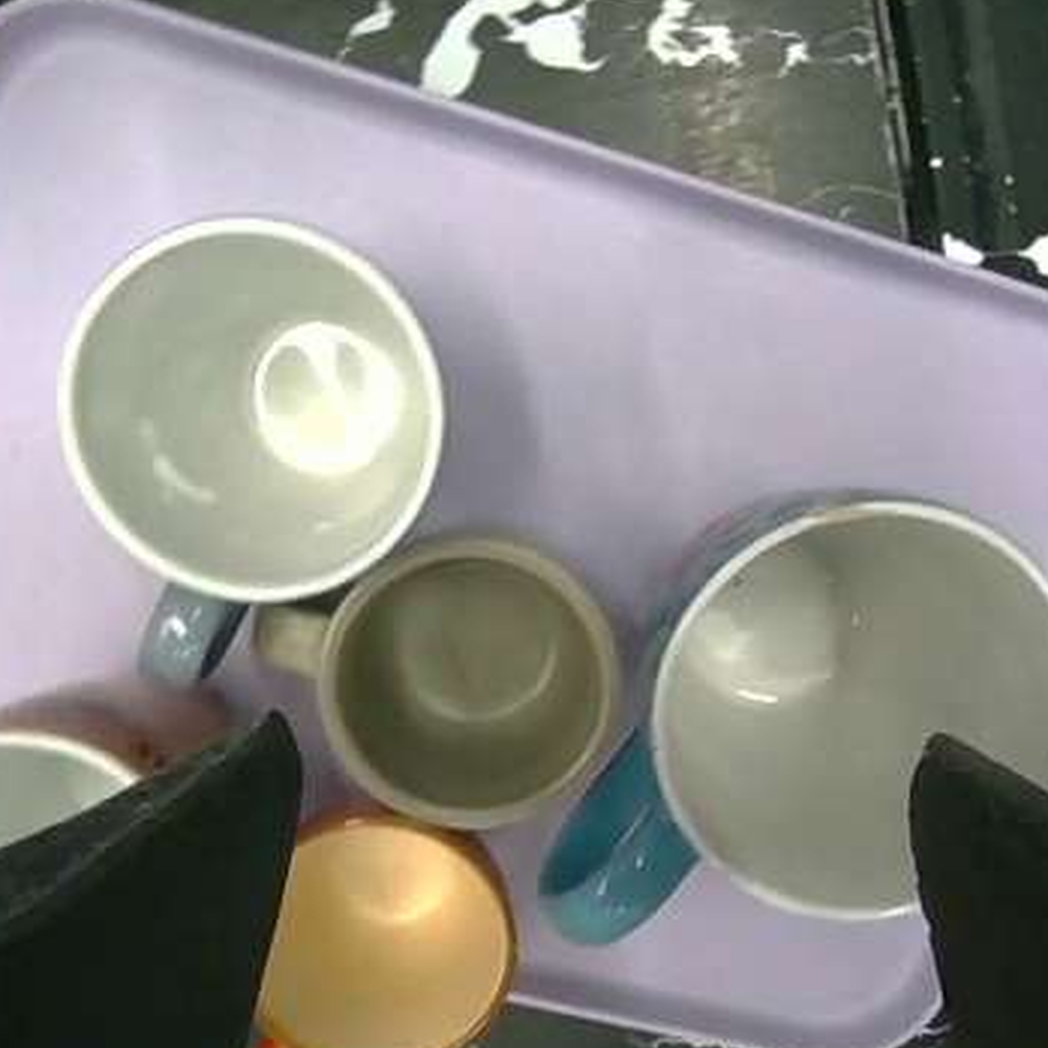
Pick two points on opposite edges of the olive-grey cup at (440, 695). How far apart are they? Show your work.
Physical size ≈ 6.5 cm
Opposite edges: (338, 750), (598, 612)
Size in pixels = √((598 - 338)² + (750 - 612)²) = 294 px
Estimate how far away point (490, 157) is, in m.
0.290
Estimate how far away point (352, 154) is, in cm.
28.7
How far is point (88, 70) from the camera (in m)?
0.278
